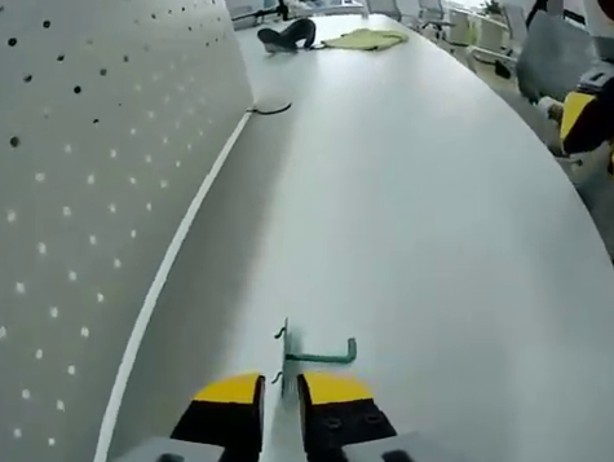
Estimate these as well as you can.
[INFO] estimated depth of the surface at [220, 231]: 8.6 inches
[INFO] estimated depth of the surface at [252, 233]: 8.4 inches
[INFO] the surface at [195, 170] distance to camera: 9.5 inches
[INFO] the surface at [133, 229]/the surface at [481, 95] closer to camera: the surface at [133, 229]
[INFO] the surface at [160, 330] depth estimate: 6.5 inches
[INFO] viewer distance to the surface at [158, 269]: 7.5 inches
